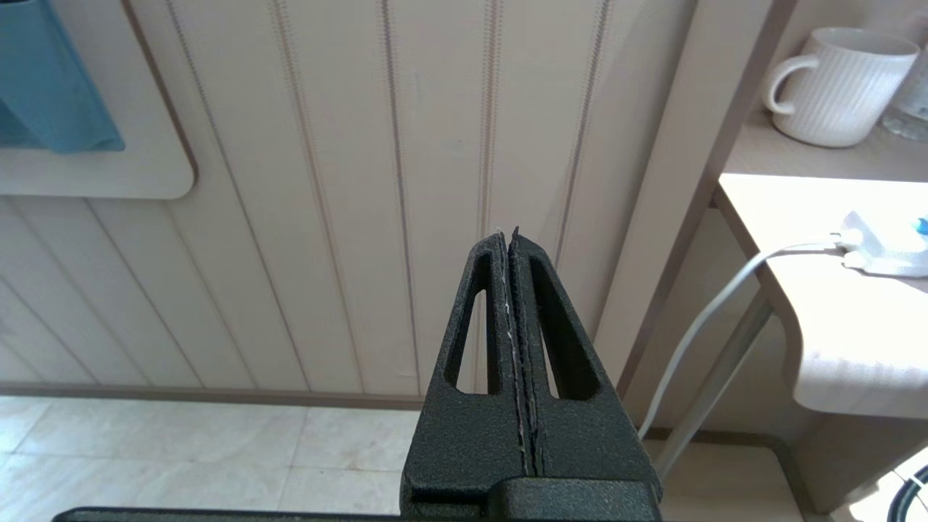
Assuming the camera doesn't move, which way should the mug be pushed sideways so it sits in the horizontal centre of the image?
Left.
Can you confirm whether the mug is narrower than 14 cm? True or false?
True.
In the picture, does the path from the mug to the power strip go down or up?
Down.
Must the power strip go left or right to be in the horizontal centre of the picture?
Left.
